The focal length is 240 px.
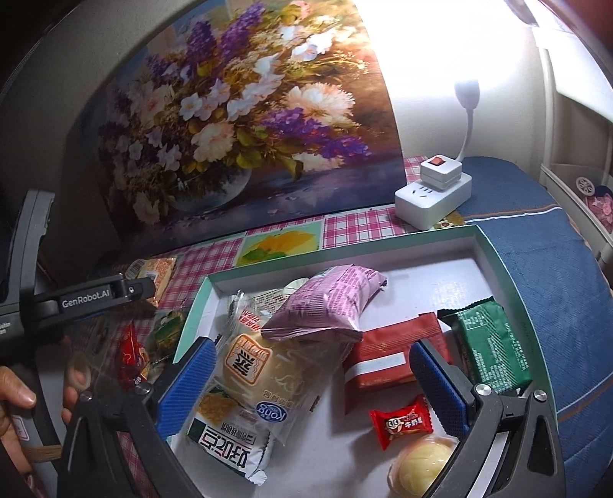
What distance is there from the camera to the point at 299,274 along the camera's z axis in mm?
237

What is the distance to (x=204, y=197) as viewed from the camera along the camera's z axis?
33.1 cm

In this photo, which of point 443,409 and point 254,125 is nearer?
point 443,409

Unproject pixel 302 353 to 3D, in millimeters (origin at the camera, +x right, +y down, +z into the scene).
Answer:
(-5, 51, 139)

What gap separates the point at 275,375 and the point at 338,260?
12.8 cm

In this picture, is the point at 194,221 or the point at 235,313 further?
the point at 194,221

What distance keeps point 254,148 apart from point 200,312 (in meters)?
0.22

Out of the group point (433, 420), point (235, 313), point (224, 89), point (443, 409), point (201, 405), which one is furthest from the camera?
point (224, 89)

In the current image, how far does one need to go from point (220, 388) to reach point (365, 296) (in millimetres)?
134

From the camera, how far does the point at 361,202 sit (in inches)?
11.57

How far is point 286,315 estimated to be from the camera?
0.14m

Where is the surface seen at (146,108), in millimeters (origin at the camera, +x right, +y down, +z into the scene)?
(-273, -269, 251)

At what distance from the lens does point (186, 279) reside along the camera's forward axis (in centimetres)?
32.0

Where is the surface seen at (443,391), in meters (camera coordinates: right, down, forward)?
(0.049, 0.045, 0.068)

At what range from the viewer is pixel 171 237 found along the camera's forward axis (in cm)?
39.0

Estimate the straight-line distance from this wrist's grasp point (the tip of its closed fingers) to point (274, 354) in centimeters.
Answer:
2.8

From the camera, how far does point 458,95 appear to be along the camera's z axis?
16.7 cm

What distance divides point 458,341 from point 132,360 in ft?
0.97

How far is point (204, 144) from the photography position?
0.28 m

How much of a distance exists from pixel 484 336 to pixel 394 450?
0.10 m

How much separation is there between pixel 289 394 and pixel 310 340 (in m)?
0.04

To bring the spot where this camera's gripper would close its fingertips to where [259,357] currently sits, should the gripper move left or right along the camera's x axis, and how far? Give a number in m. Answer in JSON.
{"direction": "left", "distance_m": 0.032}

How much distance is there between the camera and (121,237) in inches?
16.57

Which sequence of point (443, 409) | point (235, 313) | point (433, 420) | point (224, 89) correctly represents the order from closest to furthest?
point (443, 409), point (433, 420), point (235, 313), point (224, 89)

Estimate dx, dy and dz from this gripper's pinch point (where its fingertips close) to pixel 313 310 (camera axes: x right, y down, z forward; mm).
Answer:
(1, -12, 9)

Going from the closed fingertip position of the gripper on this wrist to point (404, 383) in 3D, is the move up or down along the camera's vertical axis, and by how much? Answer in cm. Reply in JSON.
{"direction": "down", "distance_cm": 3.7}

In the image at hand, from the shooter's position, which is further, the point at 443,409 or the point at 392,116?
the point at 392,116
